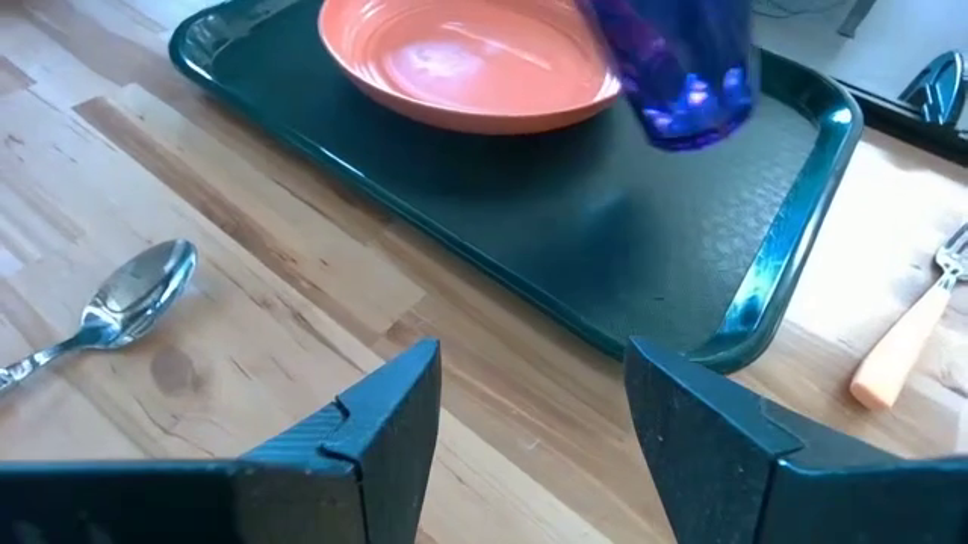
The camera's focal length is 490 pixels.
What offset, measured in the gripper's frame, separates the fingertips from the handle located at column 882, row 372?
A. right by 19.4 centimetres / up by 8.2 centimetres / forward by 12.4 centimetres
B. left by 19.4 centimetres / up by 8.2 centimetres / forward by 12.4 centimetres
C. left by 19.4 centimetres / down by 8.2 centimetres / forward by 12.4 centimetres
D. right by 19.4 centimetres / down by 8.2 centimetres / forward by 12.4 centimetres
D. right by 19.4 centimetres / down by 8.2 centimetres / forward by 12.4 centimetres
